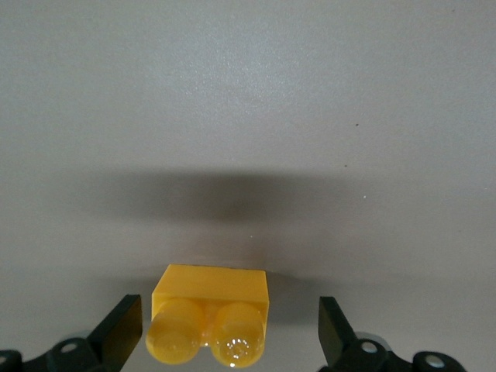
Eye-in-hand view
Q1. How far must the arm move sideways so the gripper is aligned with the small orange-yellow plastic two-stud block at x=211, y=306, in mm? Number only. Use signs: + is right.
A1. -11

